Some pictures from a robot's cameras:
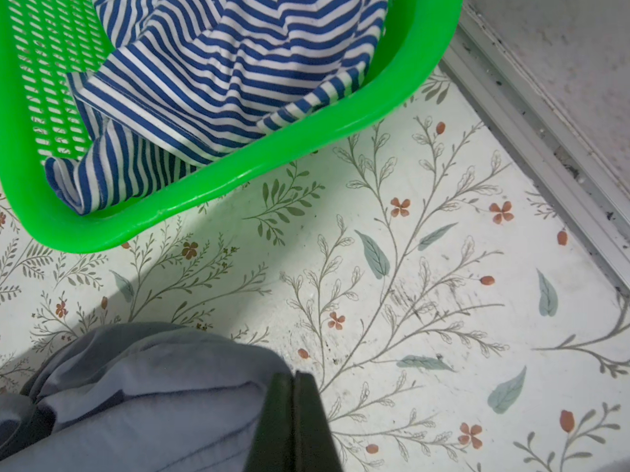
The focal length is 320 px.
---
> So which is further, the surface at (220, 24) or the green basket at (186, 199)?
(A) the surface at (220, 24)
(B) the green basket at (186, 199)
(A)
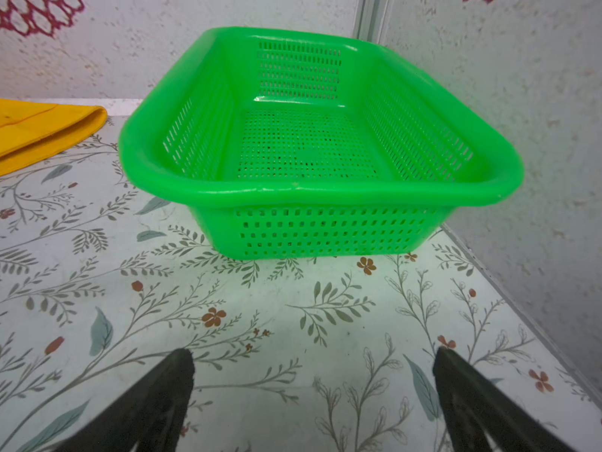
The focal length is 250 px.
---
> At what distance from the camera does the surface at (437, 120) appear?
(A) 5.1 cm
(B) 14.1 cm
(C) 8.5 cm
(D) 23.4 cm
(D)
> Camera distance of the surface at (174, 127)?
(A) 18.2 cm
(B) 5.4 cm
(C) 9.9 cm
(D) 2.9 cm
(A)
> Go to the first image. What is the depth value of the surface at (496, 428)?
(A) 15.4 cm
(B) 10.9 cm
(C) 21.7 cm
(C)
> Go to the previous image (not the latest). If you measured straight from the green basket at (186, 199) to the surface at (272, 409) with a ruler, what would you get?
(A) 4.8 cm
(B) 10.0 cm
(B)
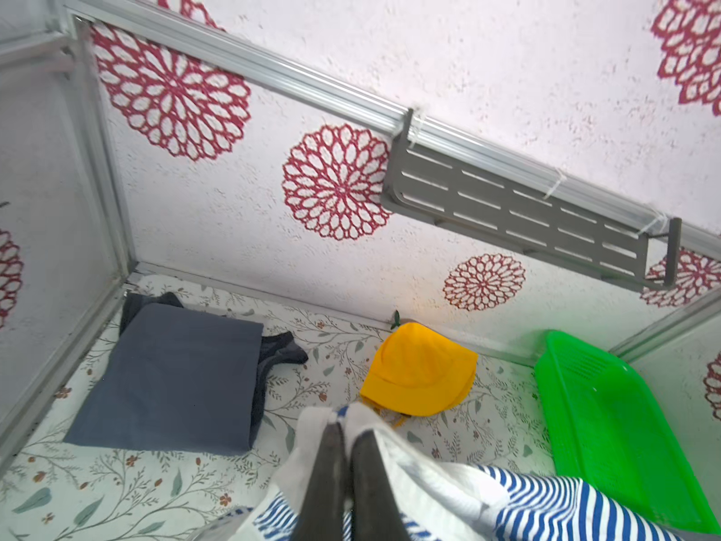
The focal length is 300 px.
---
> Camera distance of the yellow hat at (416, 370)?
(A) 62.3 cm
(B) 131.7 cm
(A)
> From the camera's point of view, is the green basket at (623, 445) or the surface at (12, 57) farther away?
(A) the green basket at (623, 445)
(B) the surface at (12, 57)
(A)
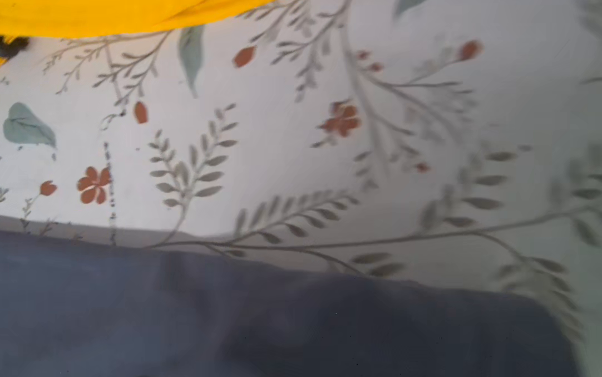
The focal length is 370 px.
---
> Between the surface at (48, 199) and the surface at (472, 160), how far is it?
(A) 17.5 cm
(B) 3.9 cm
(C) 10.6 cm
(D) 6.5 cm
(A)
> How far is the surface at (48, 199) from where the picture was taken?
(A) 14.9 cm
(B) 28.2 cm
(A)
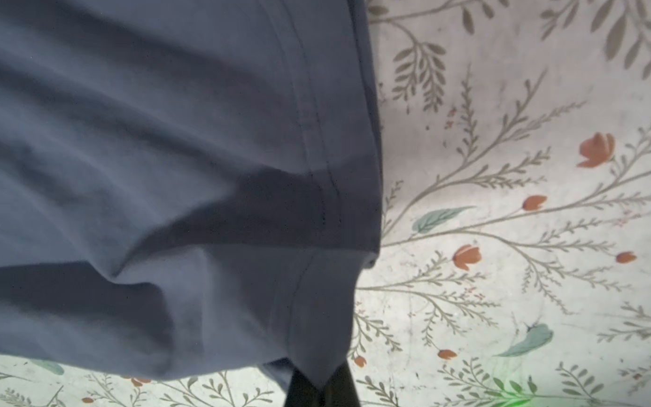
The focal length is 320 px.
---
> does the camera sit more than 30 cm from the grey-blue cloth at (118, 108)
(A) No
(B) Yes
(A)
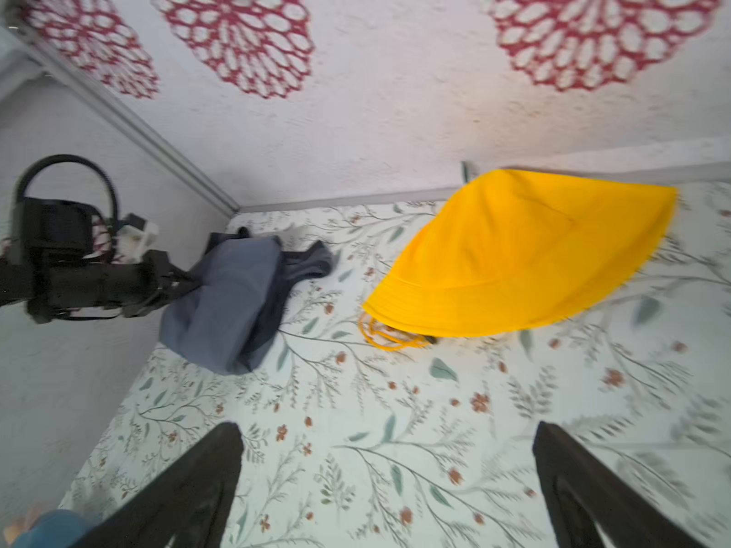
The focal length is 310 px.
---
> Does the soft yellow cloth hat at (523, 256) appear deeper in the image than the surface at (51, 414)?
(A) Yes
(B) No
(B)
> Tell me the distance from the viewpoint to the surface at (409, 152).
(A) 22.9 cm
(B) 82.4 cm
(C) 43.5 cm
(C)
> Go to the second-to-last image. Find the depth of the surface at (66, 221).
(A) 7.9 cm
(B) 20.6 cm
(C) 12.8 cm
(C)
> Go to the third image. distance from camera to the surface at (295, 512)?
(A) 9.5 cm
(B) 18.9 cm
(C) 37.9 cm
(A)
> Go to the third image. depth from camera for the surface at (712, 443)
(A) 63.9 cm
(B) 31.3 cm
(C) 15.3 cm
(A)
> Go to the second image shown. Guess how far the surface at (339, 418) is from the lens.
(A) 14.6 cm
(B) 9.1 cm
(A)
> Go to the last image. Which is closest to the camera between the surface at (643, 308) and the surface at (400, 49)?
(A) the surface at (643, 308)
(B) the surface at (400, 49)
(A)
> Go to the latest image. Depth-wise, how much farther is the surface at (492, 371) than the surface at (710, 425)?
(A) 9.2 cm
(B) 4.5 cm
(A)
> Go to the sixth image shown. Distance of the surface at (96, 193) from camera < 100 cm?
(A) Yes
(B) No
(A)
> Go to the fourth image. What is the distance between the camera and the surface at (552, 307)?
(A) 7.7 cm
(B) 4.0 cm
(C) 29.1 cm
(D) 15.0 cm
(D)
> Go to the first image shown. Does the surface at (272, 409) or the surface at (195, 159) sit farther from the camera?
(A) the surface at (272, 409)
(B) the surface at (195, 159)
(B)
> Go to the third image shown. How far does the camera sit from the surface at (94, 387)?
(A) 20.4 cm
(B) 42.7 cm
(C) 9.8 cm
(B)
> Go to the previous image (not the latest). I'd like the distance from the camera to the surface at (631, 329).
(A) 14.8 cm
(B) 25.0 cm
(A)
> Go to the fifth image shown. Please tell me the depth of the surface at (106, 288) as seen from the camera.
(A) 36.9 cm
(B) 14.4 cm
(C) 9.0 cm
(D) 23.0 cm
(B)
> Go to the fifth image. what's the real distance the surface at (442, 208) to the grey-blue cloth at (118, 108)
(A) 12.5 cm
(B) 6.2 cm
(A)
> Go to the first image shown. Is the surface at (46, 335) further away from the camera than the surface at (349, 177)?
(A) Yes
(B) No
(A)
